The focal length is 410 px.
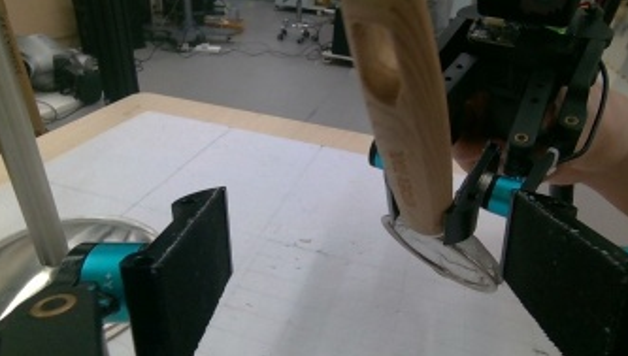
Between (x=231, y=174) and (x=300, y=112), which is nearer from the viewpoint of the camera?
(x=231, y=174)

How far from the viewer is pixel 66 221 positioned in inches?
13.53

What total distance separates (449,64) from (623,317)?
0.170 m

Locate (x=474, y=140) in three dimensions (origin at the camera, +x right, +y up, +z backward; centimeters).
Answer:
(9.2, 2.2, -23.2)

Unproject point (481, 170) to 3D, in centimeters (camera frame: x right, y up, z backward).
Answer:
(6.7, 0.3, -16.1)

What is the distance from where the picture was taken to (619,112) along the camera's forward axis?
222 mm

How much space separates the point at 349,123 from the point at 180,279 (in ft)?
6.976

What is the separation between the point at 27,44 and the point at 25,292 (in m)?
2.263

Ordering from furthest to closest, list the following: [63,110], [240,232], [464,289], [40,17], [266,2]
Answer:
[266,2] > [40,17] > [63,110] > [240,232] > [464,289]

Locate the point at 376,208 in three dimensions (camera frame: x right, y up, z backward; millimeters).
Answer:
(63, -30, -407)

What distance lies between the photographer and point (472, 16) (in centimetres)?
21.8

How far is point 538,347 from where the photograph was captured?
274 millimetres

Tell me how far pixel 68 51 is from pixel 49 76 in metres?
0.205

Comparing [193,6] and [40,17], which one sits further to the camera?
[193,6]

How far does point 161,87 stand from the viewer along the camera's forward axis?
2.423 metres

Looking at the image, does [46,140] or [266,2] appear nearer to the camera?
[46,140]

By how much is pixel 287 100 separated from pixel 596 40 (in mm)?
2253

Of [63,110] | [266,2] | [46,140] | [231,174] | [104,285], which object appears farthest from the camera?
[266,2]

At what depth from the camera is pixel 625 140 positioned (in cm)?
23.1

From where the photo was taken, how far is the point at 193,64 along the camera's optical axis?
9.313 feet

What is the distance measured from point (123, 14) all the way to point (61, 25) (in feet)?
6.322

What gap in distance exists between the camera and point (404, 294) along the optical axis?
1.010 ft

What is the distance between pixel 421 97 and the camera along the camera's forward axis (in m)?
0.097
